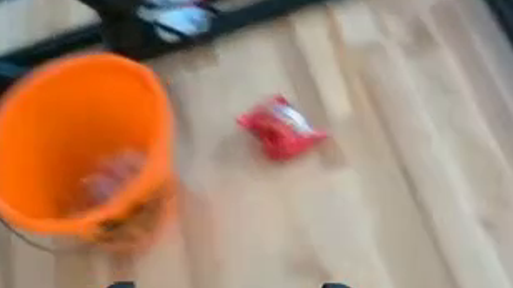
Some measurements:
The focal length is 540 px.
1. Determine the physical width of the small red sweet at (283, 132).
approx. 0.047 m
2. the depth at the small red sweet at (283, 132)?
approx. 0.516 m
